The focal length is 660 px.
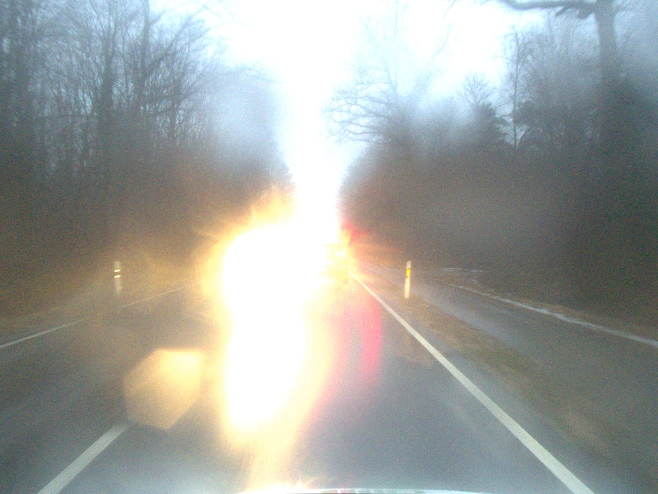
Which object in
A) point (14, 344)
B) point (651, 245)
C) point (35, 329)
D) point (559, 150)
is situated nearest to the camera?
point (14, 344)

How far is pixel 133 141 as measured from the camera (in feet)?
134

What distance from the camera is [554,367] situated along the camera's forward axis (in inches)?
344

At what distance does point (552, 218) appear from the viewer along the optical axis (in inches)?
1106

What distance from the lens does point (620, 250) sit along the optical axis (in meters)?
21.1

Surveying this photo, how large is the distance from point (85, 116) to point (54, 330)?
19.3 metres

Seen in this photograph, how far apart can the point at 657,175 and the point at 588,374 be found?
14.5 m

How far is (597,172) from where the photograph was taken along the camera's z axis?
22683 millimetres

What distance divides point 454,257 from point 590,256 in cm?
2422

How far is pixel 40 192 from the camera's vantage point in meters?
24.8

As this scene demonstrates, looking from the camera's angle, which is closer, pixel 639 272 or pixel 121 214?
pixel 639 272

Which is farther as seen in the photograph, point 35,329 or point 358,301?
point 358,301

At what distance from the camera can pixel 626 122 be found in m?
22.7

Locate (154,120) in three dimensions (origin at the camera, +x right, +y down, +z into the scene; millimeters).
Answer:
(-10794, -7491, 41196)

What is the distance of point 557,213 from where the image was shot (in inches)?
1106

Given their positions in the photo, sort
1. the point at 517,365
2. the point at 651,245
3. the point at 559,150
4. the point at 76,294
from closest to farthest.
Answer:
the point at 517,365
the point at 651,245
the point at 559,150
the point at 76,294

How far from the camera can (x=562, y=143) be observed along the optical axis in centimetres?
2397

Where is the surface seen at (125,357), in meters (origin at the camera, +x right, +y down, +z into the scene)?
(-5.73, 2.96, 18.80)

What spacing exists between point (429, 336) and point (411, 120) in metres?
51.0

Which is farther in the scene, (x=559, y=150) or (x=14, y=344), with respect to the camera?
(x=559, y=150)

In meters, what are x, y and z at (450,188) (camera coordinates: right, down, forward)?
(9.84, -4.54, 53.65)

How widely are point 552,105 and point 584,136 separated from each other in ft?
45.2

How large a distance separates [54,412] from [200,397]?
1.34 m
